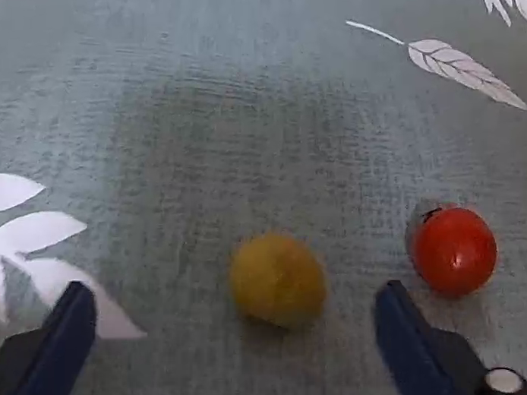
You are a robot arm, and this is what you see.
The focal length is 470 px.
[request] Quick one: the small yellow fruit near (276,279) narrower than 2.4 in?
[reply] yes
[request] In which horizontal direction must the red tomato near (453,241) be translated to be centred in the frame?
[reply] left
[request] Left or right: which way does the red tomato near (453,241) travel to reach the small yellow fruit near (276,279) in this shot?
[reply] left
